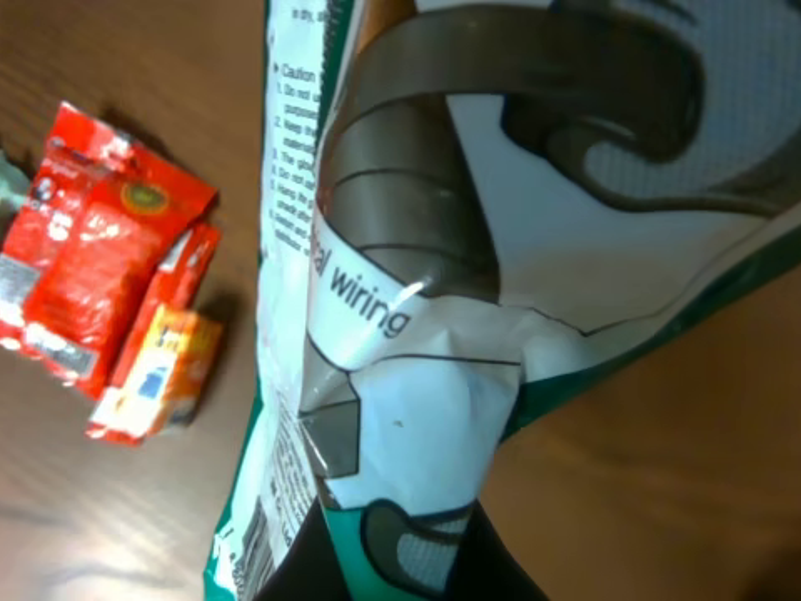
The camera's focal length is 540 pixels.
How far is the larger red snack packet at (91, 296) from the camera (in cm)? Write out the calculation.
Physical span ≈ 15.4 cm
Endpoints: (50, 369), (168, 163)
Apparent span = √((168 - 50)² + (369 - 163)²) = 237 px
Distance from the camera = focal length · physical span / apparent span = 540 · 15.4 / 237 = 35.1 cm
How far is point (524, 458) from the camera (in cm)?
36.1
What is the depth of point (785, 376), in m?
0.38
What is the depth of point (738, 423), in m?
0.37
